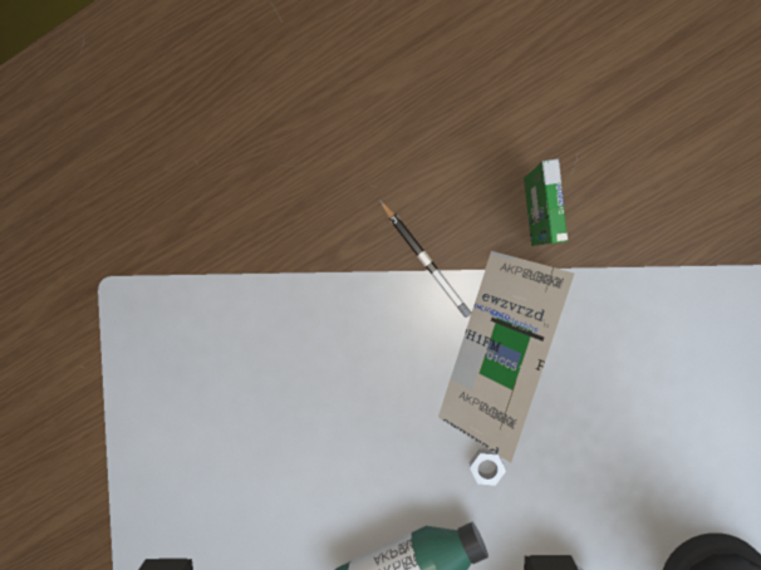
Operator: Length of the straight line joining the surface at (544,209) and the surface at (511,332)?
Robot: Approx. 0.101 m.
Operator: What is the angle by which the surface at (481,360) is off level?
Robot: Approx. 48 degrees.
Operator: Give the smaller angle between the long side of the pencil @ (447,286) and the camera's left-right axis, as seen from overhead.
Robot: Approx. 52 degrees.
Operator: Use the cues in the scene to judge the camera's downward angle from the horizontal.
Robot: Approx. 84 degrees.
